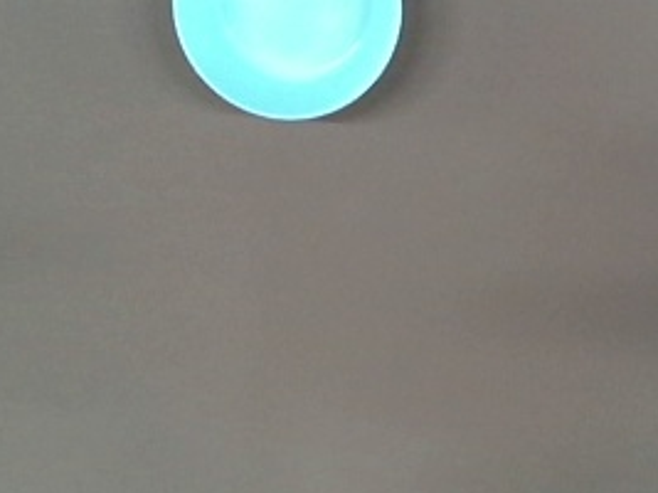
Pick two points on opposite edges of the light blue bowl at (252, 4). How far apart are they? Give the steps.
Actual size ≈ 12.0 cm
Endpoints: (173, 4), (400, 4)
Apparent size = 400 - 173 = 227 px
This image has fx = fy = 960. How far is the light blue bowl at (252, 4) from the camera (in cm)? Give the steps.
Distance from the camera = focal length · actual size / apparent size = 960 · 12.0 / 227 = 50.7 cm
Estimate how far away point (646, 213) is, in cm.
58.1
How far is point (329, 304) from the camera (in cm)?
59.7
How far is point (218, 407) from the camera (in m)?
0.618
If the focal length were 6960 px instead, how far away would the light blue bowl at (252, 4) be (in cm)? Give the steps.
Distance from the camera = focal length · actual size / apparent size = 6960 · 12.0 / 227 = 367.9 cm
